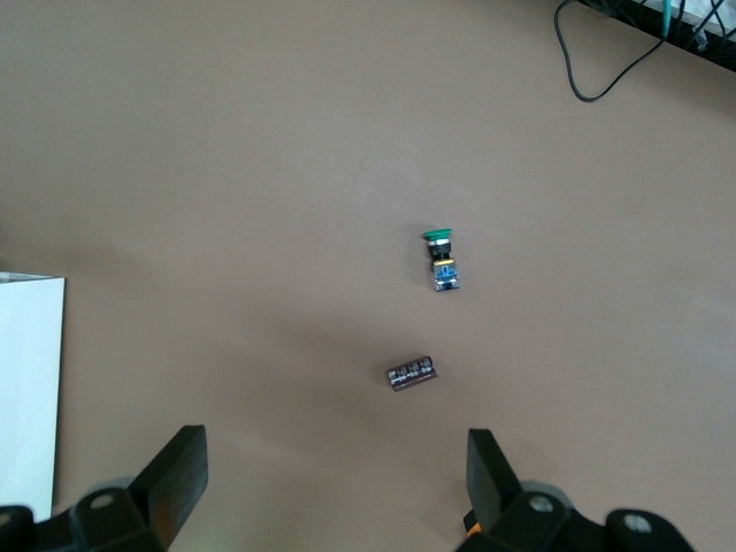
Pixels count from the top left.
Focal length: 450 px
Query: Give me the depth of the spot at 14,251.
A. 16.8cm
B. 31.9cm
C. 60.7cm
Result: C
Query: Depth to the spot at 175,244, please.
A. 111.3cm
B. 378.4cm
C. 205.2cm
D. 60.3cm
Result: D
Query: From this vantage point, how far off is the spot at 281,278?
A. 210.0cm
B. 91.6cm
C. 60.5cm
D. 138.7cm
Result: C
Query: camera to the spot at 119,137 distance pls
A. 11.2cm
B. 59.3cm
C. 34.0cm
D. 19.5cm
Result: B
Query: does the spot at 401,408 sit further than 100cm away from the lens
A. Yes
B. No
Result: B
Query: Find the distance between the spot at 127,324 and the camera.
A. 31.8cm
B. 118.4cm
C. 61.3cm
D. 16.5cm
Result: C
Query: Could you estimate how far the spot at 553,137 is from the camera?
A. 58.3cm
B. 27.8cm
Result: A
